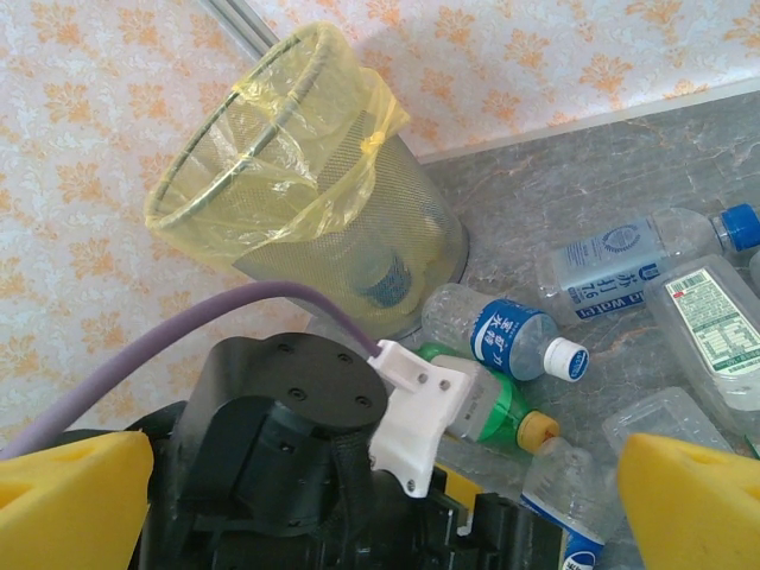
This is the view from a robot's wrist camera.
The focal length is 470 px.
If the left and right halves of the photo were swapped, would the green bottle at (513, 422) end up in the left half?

Yes.

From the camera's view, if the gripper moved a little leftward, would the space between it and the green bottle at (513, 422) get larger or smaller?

Larger.

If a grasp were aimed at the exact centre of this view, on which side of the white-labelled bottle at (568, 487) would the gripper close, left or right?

Left.

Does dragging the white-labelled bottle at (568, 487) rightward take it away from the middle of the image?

Yes.

